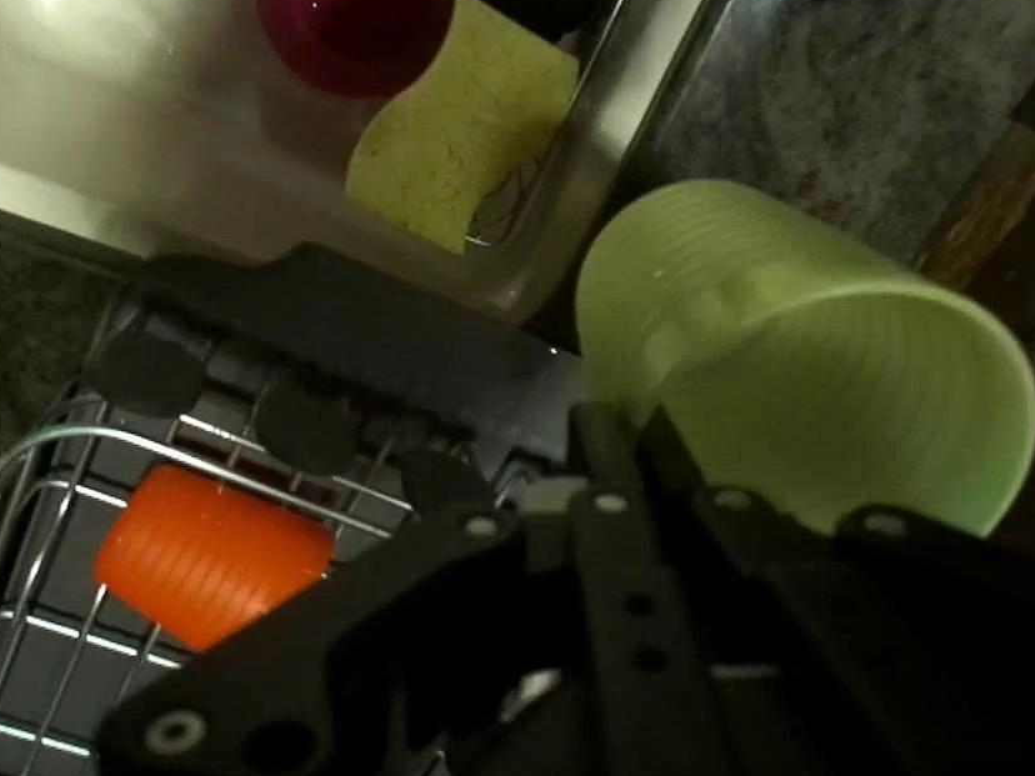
(1) To slide the orange cup seen at [210, 554] until it touches the translucent yellow plastic cup seen at [838, 379], which way, right or left, must the orange cup seen at [210, 554] be pushed as seen in the image?
[A] left
[B] right
Solution: B
(2) To push the orange cup seen at [210, 554] away from the yellow sponge, which side of the orange cup seen at [210, 554] does my hand go on, right or left, from the camera's view?
[A] right
[B] left
Solution: A
(3) In the camera view, does sliding the yellow sponge away from the translucent yellow plastic cup seen at [838, 379] mean moving it left or right?
[A] right
[B] left
Solution: B
(4) Moving at the same steady speed straight from the camera, which could the gripper reach last, the yellow sponge or the translucent yellow plastic cup seen at [838, 379]?
[A] the translucent yellow plastic cup
[B] the yellow sponge
Solution: B
(5) If this were one lens of a stereo pair, which would show the smaller disparity between left and right images: the yellow sponge or the translucent yellow plastic cup seen at [838, 379]?
[A] the yellow sponge
[B] the translucent yellow plastic cup
Solution: A
